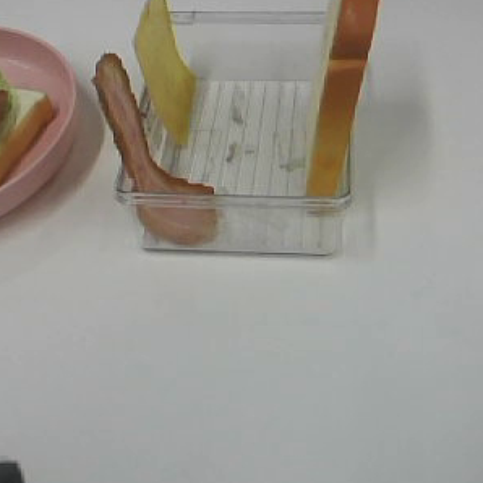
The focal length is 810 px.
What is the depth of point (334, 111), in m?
0.439
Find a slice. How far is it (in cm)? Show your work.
Pixel: (349, 26)
Opposite edges: (323, 66), (363, 74)
Apparent size = √((363 − 323)² + (74 − 66)²) = 41 px
True size ≈ 2.1 cm
Distance = focal length × true size / apparent size = 810 × 2.1 / 41 = 41.5 cm
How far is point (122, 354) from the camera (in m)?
0.437
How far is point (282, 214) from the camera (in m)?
0.458
